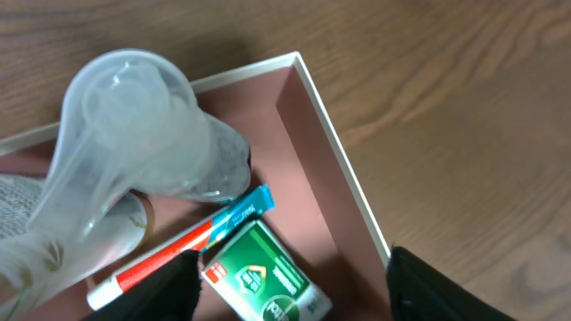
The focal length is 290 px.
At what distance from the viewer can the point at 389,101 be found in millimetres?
288

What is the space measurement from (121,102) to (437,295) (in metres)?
0.10

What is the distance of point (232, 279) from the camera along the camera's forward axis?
204 millimetres

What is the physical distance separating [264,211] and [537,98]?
0.34 m

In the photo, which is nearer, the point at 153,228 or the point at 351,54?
the point at 153,228

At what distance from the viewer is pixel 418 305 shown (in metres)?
0.08

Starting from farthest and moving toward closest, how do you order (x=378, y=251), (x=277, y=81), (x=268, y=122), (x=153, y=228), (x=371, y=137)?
(x=371, y=137), (x=268, y=122), (x=153, y=228), (x=277, y=81), (x=378, y=251)

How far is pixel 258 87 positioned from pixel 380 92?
0.473 feet

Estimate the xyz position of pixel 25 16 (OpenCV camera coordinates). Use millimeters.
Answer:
(-214, -118, 235)

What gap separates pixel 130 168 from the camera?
0.09m

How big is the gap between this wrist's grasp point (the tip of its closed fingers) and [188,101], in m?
0.06

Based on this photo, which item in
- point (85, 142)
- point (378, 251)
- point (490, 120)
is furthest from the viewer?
point (490, 120)

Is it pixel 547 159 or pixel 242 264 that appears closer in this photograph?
pixel 242 264

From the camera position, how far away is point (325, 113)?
171 mm

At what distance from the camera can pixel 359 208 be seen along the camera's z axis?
0.17 meters

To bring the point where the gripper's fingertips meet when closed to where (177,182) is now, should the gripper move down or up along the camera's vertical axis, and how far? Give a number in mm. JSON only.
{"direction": "up", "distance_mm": 25}

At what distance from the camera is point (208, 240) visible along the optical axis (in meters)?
0.21

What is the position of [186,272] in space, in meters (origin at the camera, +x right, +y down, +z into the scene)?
(-0.031, 0.035, 0.090)

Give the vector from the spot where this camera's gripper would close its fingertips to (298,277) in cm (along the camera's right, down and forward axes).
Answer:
(0.9, 5.2, 11.8)

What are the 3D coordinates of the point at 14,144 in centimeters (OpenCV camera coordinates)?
(-13.4, -0.9, 14.1)

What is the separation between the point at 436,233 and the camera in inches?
10.77

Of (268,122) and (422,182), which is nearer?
(268,122)

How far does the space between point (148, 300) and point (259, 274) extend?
0.480 ft

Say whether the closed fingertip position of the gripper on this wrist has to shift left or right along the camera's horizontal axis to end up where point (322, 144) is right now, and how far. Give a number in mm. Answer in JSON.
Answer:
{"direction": "right", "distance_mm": 23}

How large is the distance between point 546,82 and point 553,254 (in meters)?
0.19

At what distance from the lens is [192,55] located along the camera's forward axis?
0.26 m

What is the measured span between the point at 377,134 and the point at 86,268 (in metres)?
0.24
